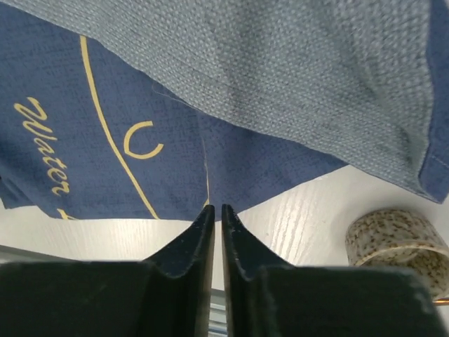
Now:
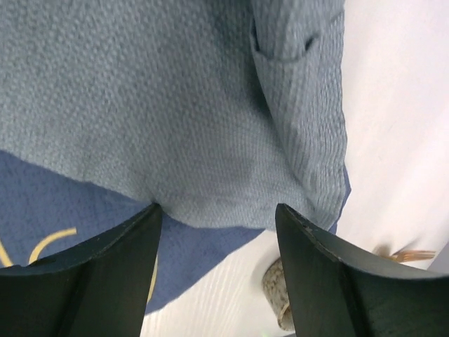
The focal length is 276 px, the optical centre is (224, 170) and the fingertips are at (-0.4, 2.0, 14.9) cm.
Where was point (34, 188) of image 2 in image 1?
[120, 77]
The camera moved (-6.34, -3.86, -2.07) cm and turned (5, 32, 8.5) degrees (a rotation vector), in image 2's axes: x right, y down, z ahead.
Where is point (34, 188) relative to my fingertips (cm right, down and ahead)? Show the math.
Same point in image 1: (120, 77)
Lens distortion: small
Corrected for the turn = (120, 77) rotated by (-5, -32, -8.5) degrees = (-150, 101)
Shift in x = -150 - 34 = -184 px
Pixels from centre = -150 - 224 = -374 px
Depth = (focal length × move right - pixels from centre × move ahead) / shift = (276 × (-6.34) - (-374) × (-2.07)) / (-184) = (-1749.84 - 774.18) / (-184) = -2524.02 / (-184) = 13.7 cm
Right of the camera ≈ -9.6 cm
Down from the camera ≈ 0.9 cm
From the fingertips = (right, down, depth) - fingertips = (-9.6, 0.9, 13.7) - (-0.4, 2.0, 14.9) = (-9.2, -1.1, -1.2) cm
Would the fingertips close on that exact spot? no
